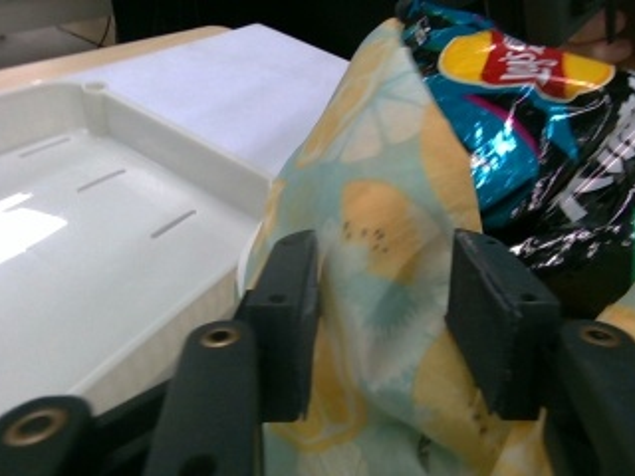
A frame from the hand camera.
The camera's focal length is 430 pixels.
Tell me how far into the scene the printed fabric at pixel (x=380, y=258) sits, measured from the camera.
about 0.10 meters

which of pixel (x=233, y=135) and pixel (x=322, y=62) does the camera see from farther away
pixel (x=322, y=62)

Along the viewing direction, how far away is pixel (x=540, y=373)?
about 0.07 meters

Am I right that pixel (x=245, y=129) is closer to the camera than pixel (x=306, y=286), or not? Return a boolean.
false

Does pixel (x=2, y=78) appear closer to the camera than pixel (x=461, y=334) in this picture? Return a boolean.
false

